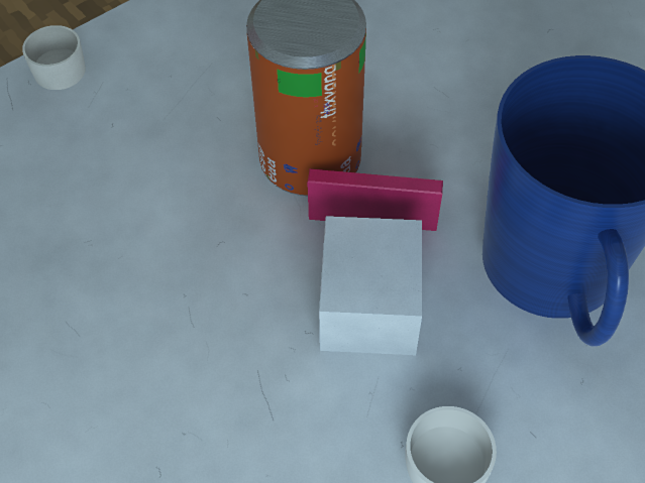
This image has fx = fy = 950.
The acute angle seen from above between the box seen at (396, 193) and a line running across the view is 7°.
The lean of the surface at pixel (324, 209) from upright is 0°.
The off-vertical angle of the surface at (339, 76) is 0°.
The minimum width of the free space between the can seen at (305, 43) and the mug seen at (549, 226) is 8.3 centimeters.
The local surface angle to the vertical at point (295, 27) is 90°.
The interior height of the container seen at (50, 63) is 2.0 centimeters.
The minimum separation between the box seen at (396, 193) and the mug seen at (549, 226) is 2.6 centimeters.
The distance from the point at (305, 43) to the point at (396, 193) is 10.7 centimeters.
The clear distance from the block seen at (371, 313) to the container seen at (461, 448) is 4.3 centimeters.
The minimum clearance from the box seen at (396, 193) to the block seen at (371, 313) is 2.5 centimeters.
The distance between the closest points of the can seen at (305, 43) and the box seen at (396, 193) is 0.5 centimeters.
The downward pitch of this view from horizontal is 56°.
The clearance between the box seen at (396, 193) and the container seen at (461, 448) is 12.7 centimeters.
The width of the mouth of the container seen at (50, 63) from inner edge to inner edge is 3.6 centimeters.
